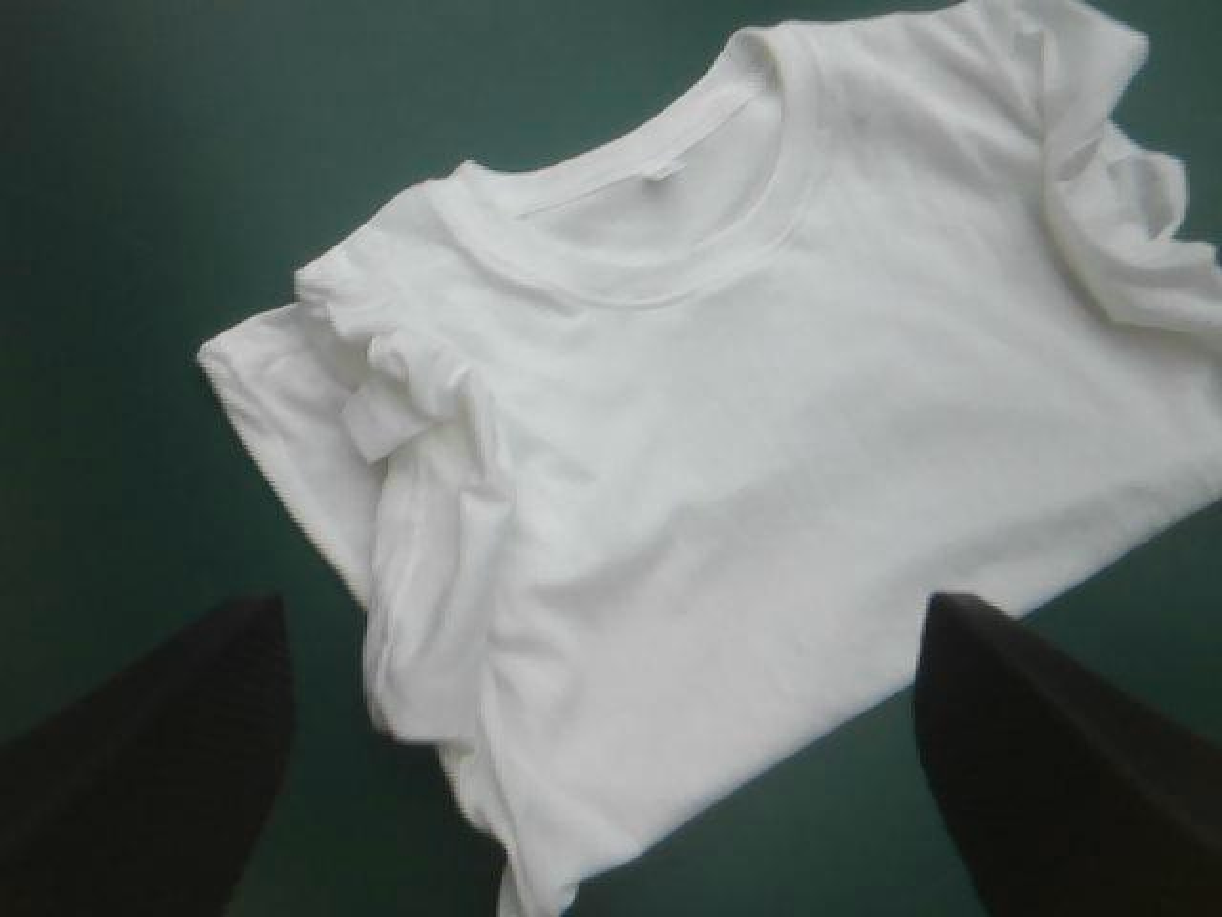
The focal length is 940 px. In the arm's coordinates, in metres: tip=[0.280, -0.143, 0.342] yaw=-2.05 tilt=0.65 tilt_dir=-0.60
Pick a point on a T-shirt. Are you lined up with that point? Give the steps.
T-shirt: at (642, 425)
Spot straight below the gripper: (553, 680)
Gap right in the image ~ 0.039 m
Gap up in the image ~ 0.101 m
Image right, in the arm's axes = (cos(yaw), sin(yaw)) = (cos(-2.05), sin(-2.05)) = (-0.461, -0.887)
Image up, in the arm's axes = (-sin(yaw), cos(yaw)) = (0.887, -0.461)
Move = gap right * image right + gap up * image up = 0.039 * (-0.461, -0.887) + 0.101 * (0.887, -0.461) = (0.072, -0.081) m
New position = tip + move = (0.280, -0.143) + (0.072, -0.081) = (0.352, -0.224) m
Length of the move = sqrt(0.072**2 + (-0.081)**2) = 0.108 m
Lined up (within 0.02 m)? 0.108 >= 0.02, so no
